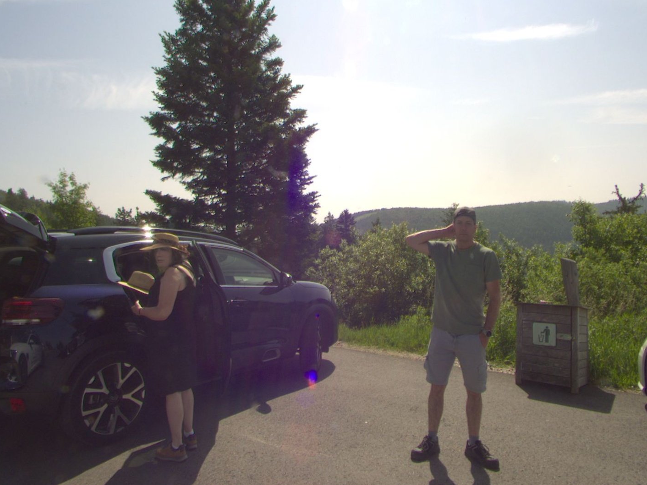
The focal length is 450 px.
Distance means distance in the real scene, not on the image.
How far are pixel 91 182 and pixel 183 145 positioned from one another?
732 centimetres

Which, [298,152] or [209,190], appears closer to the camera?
[298,152]

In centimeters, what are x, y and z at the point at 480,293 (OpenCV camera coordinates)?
(109, 34, 313)

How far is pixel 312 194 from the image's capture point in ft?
48.9

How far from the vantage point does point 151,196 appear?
15345 millimetres

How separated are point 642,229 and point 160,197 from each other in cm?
1550

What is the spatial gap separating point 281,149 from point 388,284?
473 inches

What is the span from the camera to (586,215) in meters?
14.9

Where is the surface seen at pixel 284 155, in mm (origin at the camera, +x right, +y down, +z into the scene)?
(-1256, -2675, 14314)

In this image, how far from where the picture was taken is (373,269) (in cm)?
2081

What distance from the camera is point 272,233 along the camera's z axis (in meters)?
13.8

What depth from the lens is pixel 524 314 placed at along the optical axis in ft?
17.4

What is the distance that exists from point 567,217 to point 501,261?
46.7 feet

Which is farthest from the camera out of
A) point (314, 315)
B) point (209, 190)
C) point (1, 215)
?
point (209, 190)

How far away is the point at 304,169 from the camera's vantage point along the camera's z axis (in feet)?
47.3

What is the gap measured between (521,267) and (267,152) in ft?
40.1

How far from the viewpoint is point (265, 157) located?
14.6 meters

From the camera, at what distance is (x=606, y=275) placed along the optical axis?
1138 centimetres

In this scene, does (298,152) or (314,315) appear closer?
(314,315)

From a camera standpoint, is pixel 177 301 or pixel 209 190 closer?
pixel 177 301

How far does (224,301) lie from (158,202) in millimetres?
13318

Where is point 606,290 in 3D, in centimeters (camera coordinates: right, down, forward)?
(685, 112, 1093)

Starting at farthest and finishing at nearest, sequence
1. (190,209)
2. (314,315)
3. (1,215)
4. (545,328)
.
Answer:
(190,209) → (314,315) → (545,328) → (1,215)
